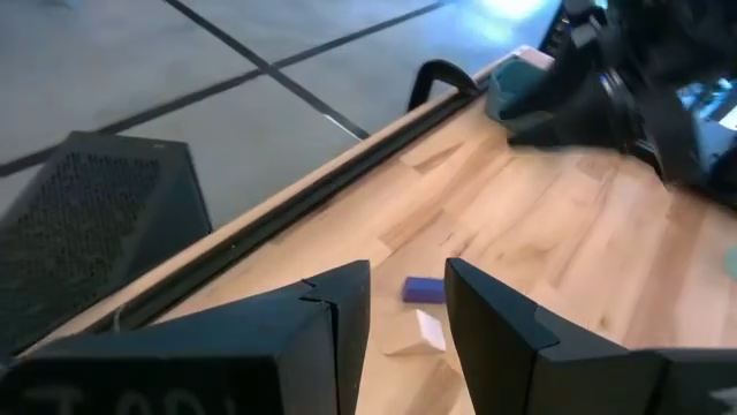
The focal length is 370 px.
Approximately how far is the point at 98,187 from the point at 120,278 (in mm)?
219

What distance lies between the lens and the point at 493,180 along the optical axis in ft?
1.61

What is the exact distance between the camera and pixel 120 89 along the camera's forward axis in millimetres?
1818

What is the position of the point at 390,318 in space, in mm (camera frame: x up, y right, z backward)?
(-99, 17, -346)

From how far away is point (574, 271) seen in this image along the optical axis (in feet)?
1.36

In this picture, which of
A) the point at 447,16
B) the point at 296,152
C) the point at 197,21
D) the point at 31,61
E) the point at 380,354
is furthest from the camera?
the point at 447,16

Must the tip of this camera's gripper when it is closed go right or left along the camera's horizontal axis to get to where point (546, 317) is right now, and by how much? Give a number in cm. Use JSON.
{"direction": "right", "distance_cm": 2.2}

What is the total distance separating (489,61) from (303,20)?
1324 millimetres

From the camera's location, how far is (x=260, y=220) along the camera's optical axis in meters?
0.38

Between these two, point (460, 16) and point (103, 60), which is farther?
point (460, 16)

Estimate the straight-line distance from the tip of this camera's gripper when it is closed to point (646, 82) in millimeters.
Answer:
249

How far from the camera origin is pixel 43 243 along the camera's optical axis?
1.976 ft

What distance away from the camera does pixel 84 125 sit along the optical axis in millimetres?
1625

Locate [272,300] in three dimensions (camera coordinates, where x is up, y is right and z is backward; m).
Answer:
(-0.016, -0.018, -0.066)

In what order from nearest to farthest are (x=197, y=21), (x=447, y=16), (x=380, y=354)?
(x=380, y=354) < (x=197, y=21) < (x=447, y=16)

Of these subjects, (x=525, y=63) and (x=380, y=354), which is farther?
(x=525, y=63)

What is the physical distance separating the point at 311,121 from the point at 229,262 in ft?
5.28

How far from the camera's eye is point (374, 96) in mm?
2101

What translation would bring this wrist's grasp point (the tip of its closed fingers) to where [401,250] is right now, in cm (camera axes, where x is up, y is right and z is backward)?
(-2.2, 2.1, -28.7)

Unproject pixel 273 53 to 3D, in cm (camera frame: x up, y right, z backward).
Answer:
(95.0, -59.4, -223.7)

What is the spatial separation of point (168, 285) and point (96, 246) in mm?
407

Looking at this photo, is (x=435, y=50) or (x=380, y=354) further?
(x=435, y=50)

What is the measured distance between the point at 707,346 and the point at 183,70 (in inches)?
90.14

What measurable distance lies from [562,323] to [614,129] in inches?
10.20

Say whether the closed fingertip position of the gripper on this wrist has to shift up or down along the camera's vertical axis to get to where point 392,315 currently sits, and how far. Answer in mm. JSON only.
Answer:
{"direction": "down", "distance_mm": 77}

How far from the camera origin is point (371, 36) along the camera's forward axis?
8.432 feet

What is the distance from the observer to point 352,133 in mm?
1862
